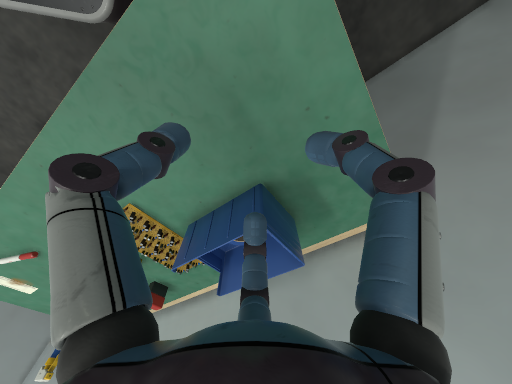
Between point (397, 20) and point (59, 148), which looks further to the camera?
point (397, 20)

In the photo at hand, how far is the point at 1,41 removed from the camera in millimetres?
932

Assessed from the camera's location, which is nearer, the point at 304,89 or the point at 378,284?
the point at 378,284

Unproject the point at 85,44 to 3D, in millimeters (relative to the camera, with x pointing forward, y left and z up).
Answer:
(938, 777, 673)

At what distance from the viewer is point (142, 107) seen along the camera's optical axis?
339mm

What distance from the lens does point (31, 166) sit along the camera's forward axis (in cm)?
41.2

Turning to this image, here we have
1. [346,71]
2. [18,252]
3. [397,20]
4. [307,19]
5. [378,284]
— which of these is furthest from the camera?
[397,20]

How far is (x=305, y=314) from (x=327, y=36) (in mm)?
555

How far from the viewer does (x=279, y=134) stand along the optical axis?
36.8 cm

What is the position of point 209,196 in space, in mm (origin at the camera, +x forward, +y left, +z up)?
(461, 104, -10)

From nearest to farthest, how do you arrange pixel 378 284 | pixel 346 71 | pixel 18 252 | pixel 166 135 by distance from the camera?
pixel 378 284 < pixel 166 135 < pixel 346 71 < pixel 18 252

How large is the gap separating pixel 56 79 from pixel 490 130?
171.1 cm

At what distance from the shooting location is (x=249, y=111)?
343 mm

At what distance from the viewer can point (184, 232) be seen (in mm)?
541

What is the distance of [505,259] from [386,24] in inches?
39.62

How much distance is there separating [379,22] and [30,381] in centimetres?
262.4

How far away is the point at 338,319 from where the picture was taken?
451 millimetres

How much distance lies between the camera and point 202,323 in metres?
0.681

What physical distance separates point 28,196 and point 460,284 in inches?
35.34

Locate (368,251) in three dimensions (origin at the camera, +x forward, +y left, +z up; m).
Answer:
(0.060, -0.033, -0.017)

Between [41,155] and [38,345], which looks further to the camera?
[38,345]

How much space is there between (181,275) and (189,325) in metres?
0.189

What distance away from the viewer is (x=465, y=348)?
321 millimetres
